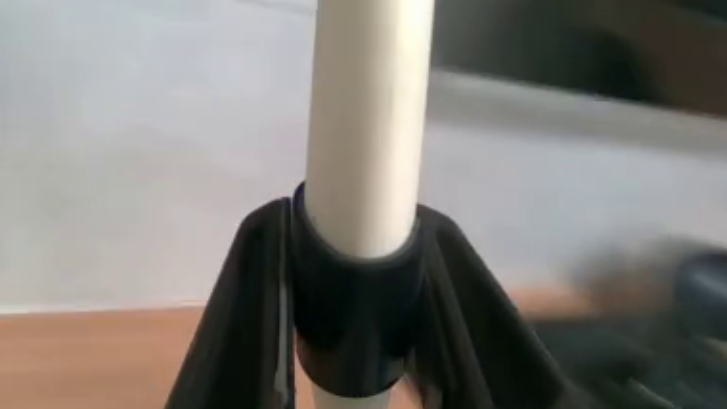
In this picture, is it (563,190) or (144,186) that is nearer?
(144,186)

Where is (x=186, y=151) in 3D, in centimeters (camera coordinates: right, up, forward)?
(-19.2, 5.6, 65.6)

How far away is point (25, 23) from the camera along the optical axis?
1.686ft

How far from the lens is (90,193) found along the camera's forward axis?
24.96 inches

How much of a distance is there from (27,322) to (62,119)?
0.24 meters

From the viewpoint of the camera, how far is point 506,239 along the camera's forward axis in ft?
3.29

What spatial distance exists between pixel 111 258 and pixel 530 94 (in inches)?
21.90

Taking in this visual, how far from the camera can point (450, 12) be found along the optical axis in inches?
25.92

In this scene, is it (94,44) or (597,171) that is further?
(597,171)

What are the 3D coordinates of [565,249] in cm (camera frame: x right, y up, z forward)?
(33.9, -7.9, 109.4)

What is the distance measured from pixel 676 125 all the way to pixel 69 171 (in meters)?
0.87

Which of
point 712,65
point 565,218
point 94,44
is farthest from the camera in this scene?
point 565,218

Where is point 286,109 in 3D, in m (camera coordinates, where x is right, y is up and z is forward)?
(-0.087, 0.102, 0.680)

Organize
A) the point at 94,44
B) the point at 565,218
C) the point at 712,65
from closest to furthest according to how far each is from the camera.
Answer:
the point at 94,44
the point at 712,65
the point at 565,218

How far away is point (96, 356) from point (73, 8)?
35.8 centimetres

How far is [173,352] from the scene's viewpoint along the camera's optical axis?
69.2 cm

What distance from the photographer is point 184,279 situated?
0.76 metres

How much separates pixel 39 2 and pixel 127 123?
136 millimetres

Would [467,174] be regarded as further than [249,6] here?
Yes

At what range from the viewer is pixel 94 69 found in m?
0.56

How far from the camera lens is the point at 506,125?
844mm

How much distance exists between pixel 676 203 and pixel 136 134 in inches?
37.34

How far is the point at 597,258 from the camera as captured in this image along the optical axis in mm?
1159
